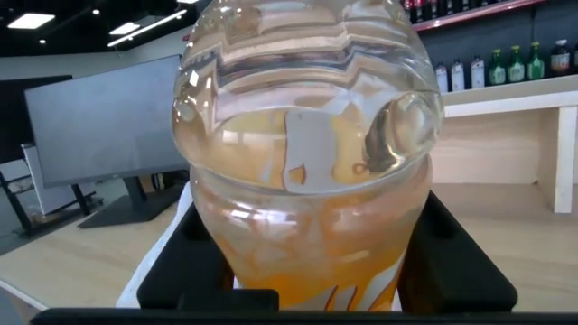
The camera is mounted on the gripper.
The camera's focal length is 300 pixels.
[INFO] the surface at (438, 55)/the surface at (95, 134) farther from lens: surface at (438, 55)
[INFO] the surface at (503, 29) camera distance (centimetres): 165.9
[INFO] the surface at (521, 175) depth value (centimetres): 52.4
[INFO] lens-to-surface at (99, 158) distance (centimetres): 77.9
[INFO] the surface at (125, 130) camera distance (centimetres): 76.7
[INFO] depth to the surface at (41, 120) (centimetres): 80.8
